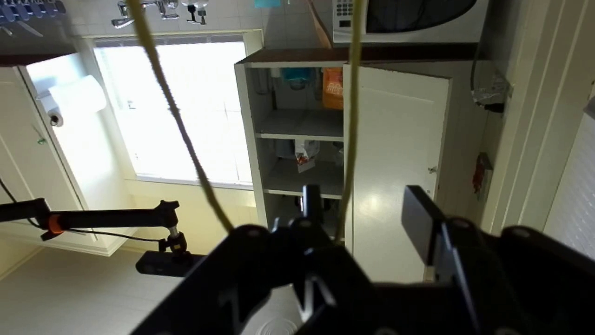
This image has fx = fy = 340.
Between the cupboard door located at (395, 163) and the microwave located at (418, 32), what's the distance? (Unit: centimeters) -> 43.5 centimeters.
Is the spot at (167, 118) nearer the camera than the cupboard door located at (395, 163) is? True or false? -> False.
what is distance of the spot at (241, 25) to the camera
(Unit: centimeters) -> 160.8 centimeters.
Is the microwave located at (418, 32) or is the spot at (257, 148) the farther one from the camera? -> The spot at (257, 148).
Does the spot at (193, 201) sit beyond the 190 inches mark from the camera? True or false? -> False.
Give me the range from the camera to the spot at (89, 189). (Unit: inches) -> 81.8 inches.
